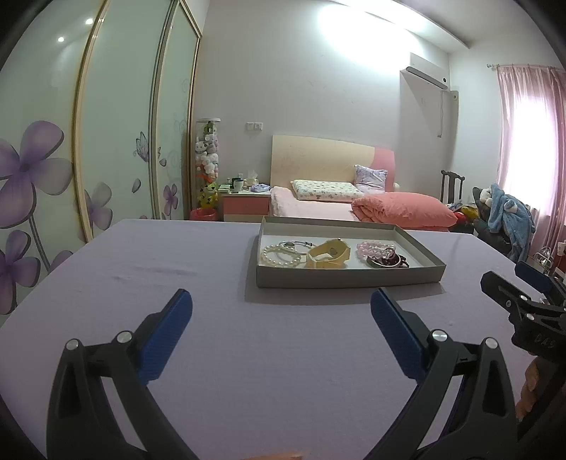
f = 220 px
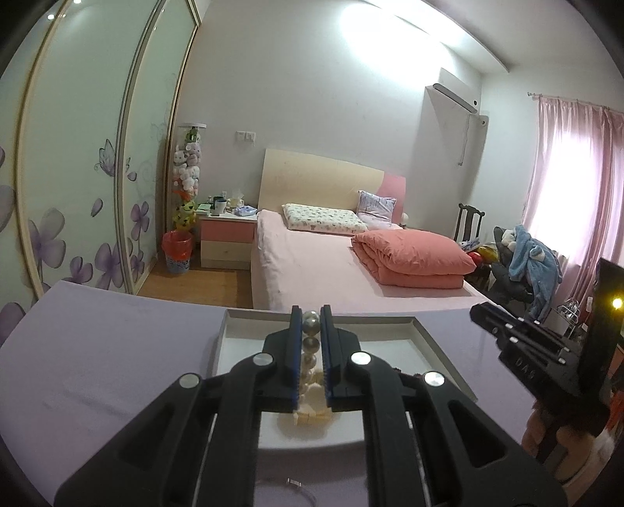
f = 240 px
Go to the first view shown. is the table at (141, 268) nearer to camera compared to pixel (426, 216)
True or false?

True

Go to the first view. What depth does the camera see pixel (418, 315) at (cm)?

Roughly 24 centimeters.

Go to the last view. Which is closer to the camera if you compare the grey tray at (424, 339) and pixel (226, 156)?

I'd say the grey tray at (424, 339).

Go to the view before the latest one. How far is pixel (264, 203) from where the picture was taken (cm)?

Pixel (264, 203) sits about 203 centimeters away.

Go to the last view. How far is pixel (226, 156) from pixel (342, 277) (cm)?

approx 148 centimeters

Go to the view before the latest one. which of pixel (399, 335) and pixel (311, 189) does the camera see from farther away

Looks like pixel (311, 189).

